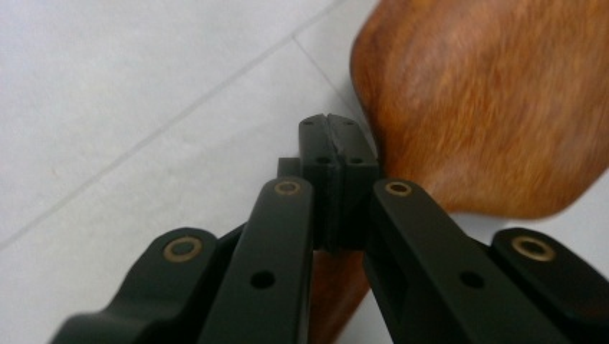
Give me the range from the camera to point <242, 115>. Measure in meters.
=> 0.113 m
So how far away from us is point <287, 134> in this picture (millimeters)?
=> 115 mm
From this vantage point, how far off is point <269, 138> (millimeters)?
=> 114 mm
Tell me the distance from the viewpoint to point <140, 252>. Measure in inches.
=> 4.2 in
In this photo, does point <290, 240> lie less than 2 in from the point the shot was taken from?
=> No
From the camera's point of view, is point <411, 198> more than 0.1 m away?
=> No
